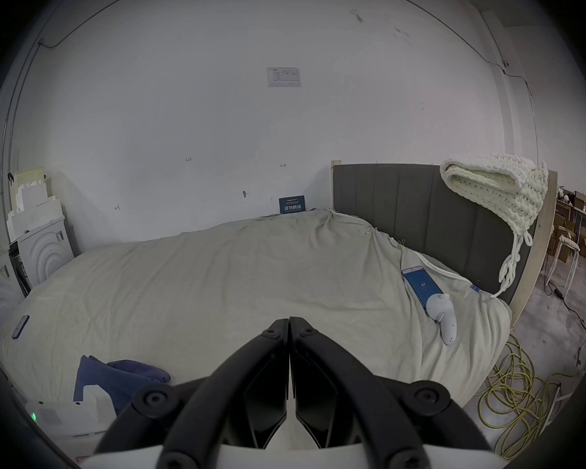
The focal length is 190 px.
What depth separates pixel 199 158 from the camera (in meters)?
1.06

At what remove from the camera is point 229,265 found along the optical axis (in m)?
0.63

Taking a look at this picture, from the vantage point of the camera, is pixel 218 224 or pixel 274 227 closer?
pixel 274 227

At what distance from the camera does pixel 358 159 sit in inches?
51.06

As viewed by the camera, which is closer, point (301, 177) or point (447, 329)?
point (447, 329)

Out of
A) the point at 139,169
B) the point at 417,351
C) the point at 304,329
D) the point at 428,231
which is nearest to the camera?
the point at 304,329

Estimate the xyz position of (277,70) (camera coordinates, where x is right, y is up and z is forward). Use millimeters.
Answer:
(-103, 1108, 979)

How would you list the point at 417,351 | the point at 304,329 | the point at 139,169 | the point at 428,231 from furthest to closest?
1. the point at 139,169
2. the point at 428,231
3. the point at 417,351
4. the point at 304,329

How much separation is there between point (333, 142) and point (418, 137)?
34.86 inches

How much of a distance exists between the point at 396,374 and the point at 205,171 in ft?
4.27

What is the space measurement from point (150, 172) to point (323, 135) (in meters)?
1.20

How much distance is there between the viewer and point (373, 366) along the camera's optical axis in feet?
0.84

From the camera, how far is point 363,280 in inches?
18.82

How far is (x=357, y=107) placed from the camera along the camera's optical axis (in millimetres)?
1168

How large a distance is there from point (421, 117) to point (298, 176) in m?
1.34

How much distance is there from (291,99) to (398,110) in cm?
92.0

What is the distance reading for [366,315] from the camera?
371 millimetres

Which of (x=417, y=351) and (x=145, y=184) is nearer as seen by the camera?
(x=417, y=351)

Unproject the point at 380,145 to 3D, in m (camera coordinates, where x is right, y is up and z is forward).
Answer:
(0.684, 0.696, 1.296)

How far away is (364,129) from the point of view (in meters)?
1.23

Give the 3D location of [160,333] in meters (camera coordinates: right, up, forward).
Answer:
(-0.310, -0.230, 0.338)

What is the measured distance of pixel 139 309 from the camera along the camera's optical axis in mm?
402

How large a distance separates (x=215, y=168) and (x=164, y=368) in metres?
1.12
